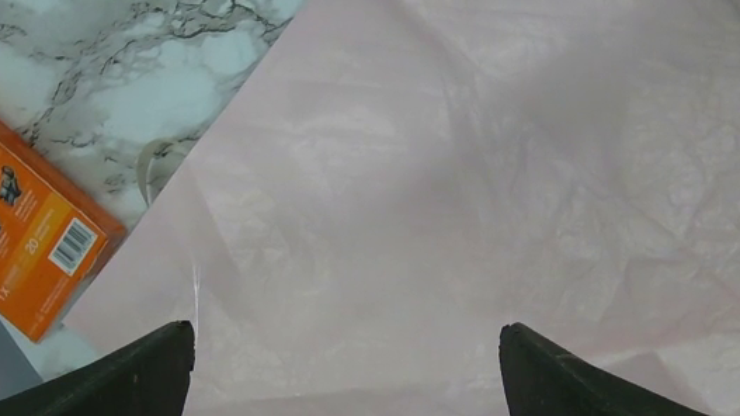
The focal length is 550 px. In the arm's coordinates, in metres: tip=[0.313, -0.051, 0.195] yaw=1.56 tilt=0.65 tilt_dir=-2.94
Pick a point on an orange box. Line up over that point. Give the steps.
Orange box: at (3, 222)
Going straight down, the gripper lands at: (404, 224)
Gap right in the picture ≈ -0.245 m
Gap up in the picture ≈ 0.000 m
Picture right, in the arm's axes = (cos(yaw), sin(yaw)) = (cos(1.56), sin(1.56)) = (0.011, 1.000)
Picture up, in the arm's axes = (-sin(yaw), cos(yaw)) = (-1.000, 0.011)
Move = gap right · picture right + gap up · picture up = -0.245 · (0.011, 1.000) + 0.000 · (-1.000, 0.011) = (-0.003, -0.245) m
New position = tip + move = (0.313, -0.051) + (-0.003, -0.245) = (0.310, -0.296) m
Distance to move = √((-0.003)² + (-0.245)²) = 0.245 m
Lined up to begin with (within 0.02 m)? 0.245 ≥ 0.02, so no
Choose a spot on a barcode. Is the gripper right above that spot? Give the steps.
Barcode: at (77, 238)
Going straight down, the gripper lands at: (404, 224)
Gap right in the picture ≈ -0.196 m
Gap up in the picture ≈ -0.008 m
Picture right, in the arm's axes = (cos(yaw), sin(yaw)) = (cos(1.56), sin(1.56)) = (0.011, 1.000)
Picture up, in the arm's axes = (-sin(yaw), cos(yaw)) = (-1.000, 0.011)
Move = gap right · picture right + gap up · picture up = -0.196 · (0.011, 1.000) + (-0.008) · (-1.000, 0.011) = (0.006, -0.196) m
New position = tip + move = (0.313, -0.051) + (0.006, -0.196) = (0.319, -0.247) m
Distance to move = √(0.006² + (-0.196)²) = 0.196 m
Lined up (within 0.02 m)? 0.196 ≥ 0.02, so no
